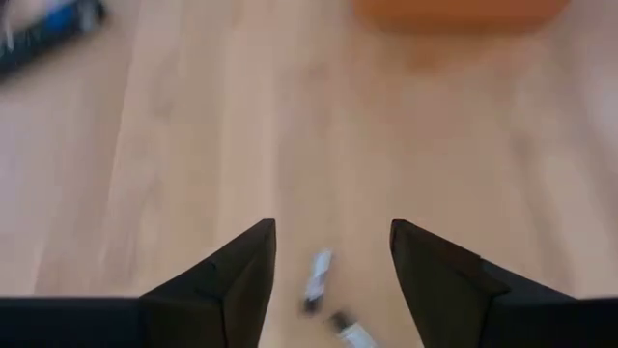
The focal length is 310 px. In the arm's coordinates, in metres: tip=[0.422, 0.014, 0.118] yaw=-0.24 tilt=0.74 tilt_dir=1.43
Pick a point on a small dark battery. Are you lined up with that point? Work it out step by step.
Small dark battery: pixel (78, 17)
Where the gripper would land if lowered vertically: (342, 267)
Gap right in the picture ≈ -0.243 m
Gap up in the picture ≈ 0.229 m
Picture right, in the arm's axes = (cos(yaw), sin(yaw)) = (cos(-0.24), sin(-0.24)) = (0.971, -0.238)
Picture up, in the arm's axes = (-sin(yaw), cos(yaw)) = (0.238, 0.971)
Move = gap right × picture right + gap up × picture up = -0.243 × (0.971, -0.238) + 0.229 × (0.238, 0.971) = (-0.181, 0.280) m
Target = tip + move = (0.422, 0.014) + (-0.181, 0.280) = (0.241, 0.294) m
Distance to move = √((-0.181)² + 0.280²) = 0.333 m
Lined up (within 0.02 m)? 0.333 ≥ 0.02, so no
